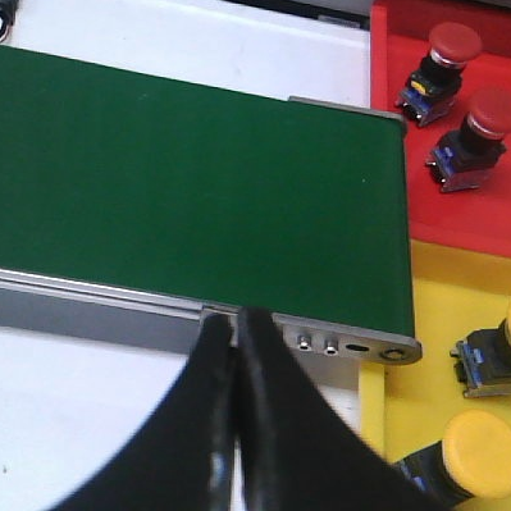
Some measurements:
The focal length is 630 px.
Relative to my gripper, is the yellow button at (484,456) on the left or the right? For alignment with the yellow button at (484,456), the direction of travel is right.
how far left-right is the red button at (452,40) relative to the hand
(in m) The side offset from the fingertips to the red button at (452,40) works out to 0.149 m right.
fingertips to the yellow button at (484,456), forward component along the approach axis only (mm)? Looking down the gripper's axis, the fingertips are behind the yellow button at (484,456) by 122 mm.
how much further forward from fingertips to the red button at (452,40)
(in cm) The remaining forward travel before the fingers are even with the red button at (452,40) is 36.0 cm.
